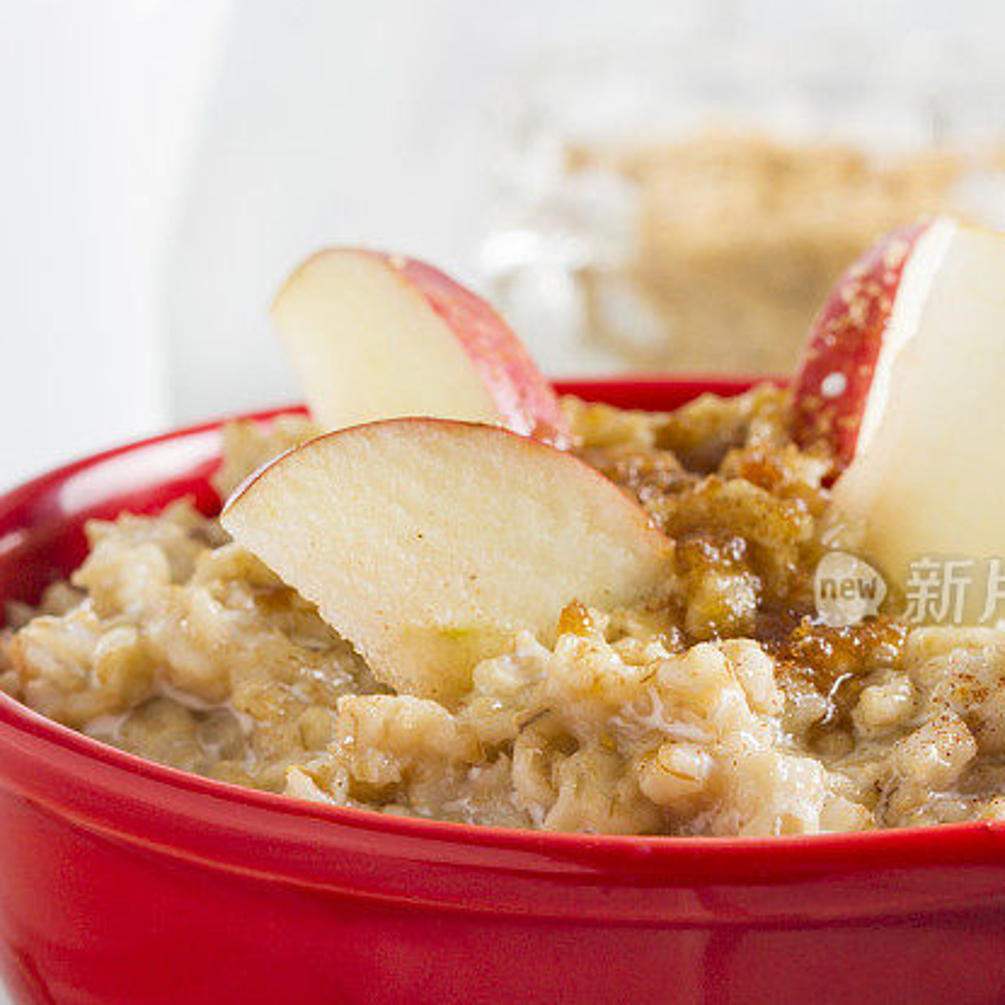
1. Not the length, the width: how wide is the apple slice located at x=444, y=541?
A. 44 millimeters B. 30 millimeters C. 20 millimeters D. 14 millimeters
B
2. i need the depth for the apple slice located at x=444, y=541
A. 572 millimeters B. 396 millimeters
B
